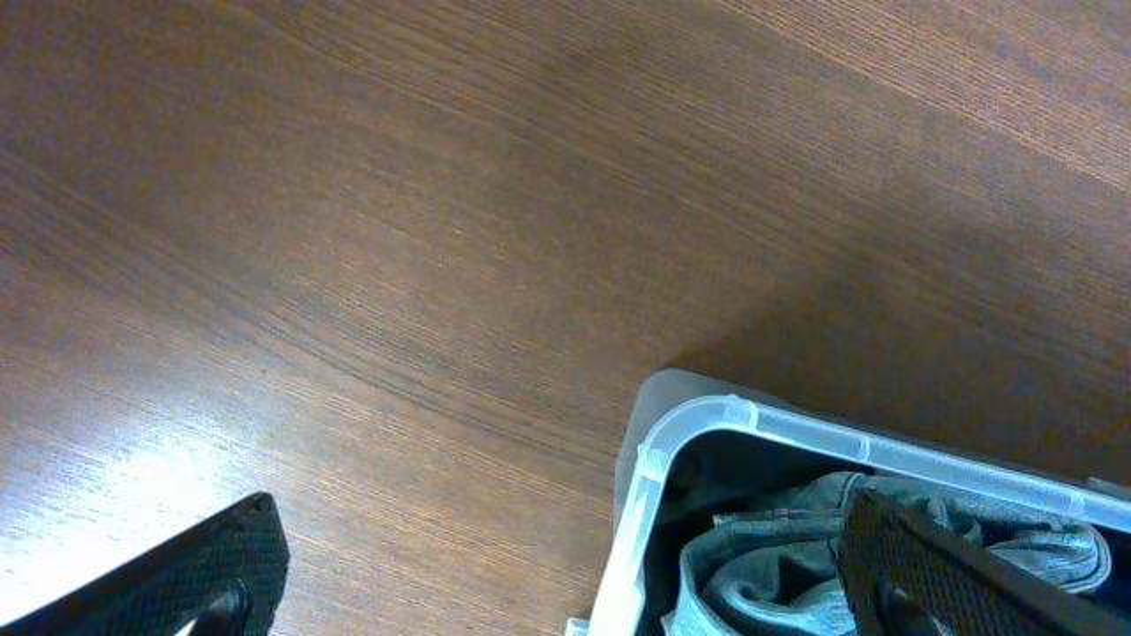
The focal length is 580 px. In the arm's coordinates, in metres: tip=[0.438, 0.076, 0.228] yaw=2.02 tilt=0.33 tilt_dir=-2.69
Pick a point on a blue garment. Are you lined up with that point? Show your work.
Blue garment: at (1054, 548)
Spot straight below the gripper: (566, 326)
Offset right in the picture ~ 0.173 m
Offset up in the picture ~ -0.059 m
Picture right, in the arm's axes = (cos(yaw), sin(yaw)) = (cos(2.02), sin(2.02)) = (-0.434, 0.901)
Picture up, in the arm's axes = (-sin(yaw), cos(yaw)) = (-0.901, -0.434)
Move = offset right * picture right + offset up * picture up = 0.173 * (-0.434, 0.901) + (-0.059) * (-0.901, -0.434) = (-0.022, 0.181) m
New position = tip + move = (0.438, 0.076) + (-0.022, 0.181) = (0.416, 0.257) m
Length of the move = sqrt((-0.022)**2 + 0.181**2) = 0.182 m
Lined up (within 0.02 m)? 0.182 >= 0.02, so no
